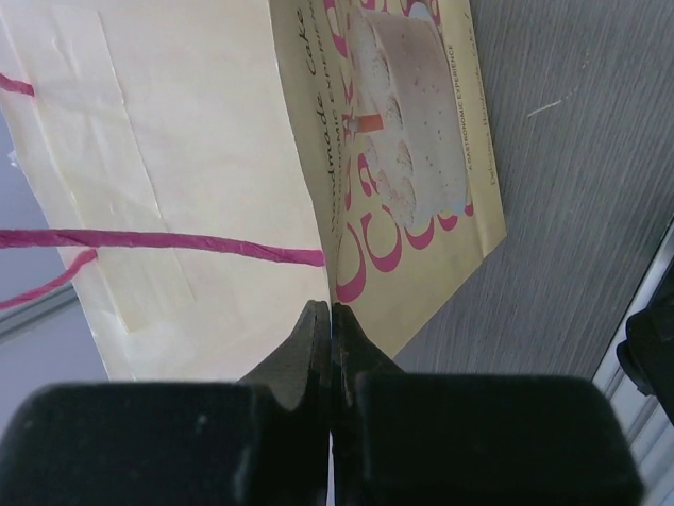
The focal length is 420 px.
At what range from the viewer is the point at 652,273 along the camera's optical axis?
1.003ft

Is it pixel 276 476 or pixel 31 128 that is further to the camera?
pixel 31 128

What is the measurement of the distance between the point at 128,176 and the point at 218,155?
2.39 inches

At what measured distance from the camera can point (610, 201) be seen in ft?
0.988

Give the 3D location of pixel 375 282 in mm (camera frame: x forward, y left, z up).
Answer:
(168, -16, -12)

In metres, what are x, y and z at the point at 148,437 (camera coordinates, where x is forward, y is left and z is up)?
(0.031, 0.014, -0.014)

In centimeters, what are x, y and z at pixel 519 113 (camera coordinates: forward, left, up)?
(31.0, -13.6, 10.4)

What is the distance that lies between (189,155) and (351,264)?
0.154m

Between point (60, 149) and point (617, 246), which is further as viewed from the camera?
point (617, 246)

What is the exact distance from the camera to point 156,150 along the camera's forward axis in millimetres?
258

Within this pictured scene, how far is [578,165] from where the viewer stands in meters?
0.303

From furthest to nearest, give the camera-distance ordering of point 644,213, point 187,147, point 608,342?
point 608,342, point 644,213, point 187,147

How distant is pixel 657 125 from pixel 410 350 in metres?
0.312

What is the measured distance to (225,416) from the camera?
3.2cm

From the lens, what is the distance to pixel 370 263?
0.166 metres

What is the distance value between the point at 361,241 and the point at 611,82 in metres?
0.231

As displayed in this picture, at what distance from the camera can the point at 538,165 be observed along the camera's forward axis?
31.8cm

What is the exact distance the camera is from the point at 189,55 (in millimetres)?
235

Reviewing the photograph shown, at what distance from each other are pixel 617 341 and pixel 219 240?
0.327 metres

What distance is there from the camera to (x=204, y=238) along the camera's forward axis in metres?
0.262

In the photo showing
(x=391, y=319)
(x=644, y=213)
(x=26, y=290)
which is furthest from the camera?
(x=26, y=290)

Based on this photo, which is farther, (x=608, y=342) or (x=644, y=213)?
(x=608, y=342)
